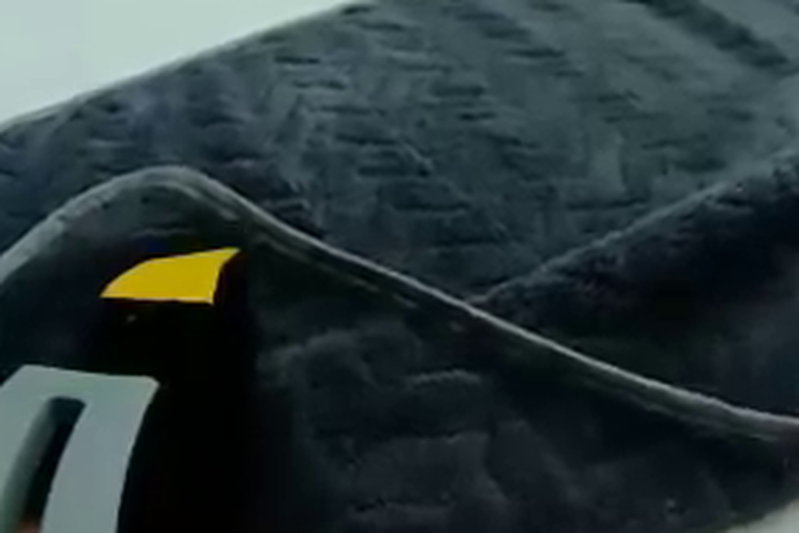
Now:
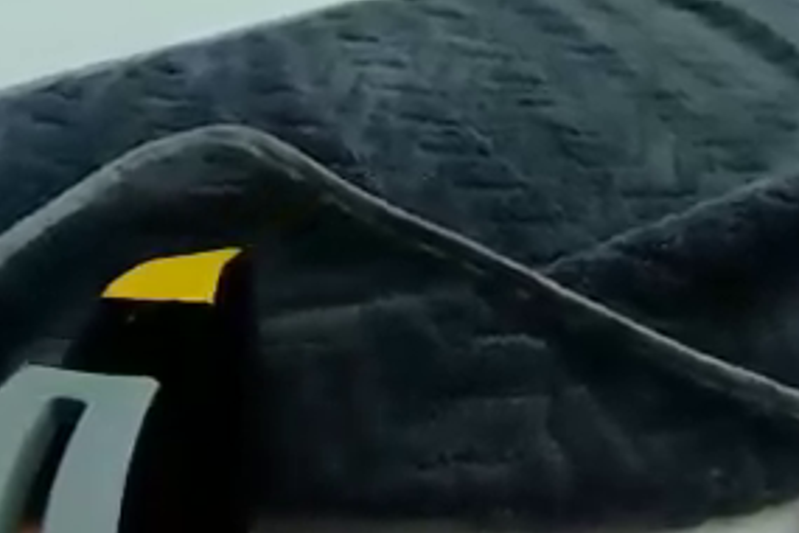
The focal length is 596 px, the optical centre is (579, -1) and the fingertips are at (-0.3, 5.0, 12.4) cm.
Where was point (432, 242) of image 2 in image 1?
[364, 276]
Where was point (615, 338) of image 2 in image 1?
[553, 368]
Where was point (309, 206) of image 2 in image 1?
[244, 244]
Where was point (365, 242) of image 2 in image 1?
[301, 279]
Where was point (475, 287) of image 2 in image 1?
[406, 321]
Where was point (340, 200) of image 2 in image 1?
[273, 239]
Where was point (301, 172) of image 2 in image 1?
[234, 212]
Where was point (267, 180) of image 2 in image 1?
[202, 222]
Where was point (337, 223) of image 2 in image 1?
[273, 260]
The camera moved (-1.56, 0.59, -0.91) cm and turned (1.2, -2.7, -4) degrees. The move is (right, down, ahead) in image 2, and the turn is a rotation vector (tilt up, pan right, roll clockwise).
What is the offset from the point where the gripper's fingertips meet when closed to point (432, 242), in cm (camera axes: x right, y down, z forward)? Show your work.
Match in image 1: (364, 276)
Lens distortion: too large to triangulate
Depth ≈ 15.1 cm
Right of the camera ≈ -4.0 cm
Down from the camera ≈ 6.7 cm
Offset = (right, down, depth) − fingertips = (-4.0, 6.7, 15.1) − (-0.3, 5.0, 12.4) = (-3.7, 1.7, 2.7) cm
Between the fingers? no
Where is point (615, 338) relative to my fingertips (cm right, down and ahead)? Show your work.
Match in image 1: (553, 368)
Lens distortion: too large to triangulate
Depth ≈ 13.7 cm
Right of the camera ≈ 0.9 cm
Down from the camera ≈ 8.8 cm
Offset = (right, down, depth) − fingertips = (0.9, 8.8, 13.7) − (-0.3, 5.0, 12.4) = (1.2, 3.8, 1.3) cm
Between the fingers? no
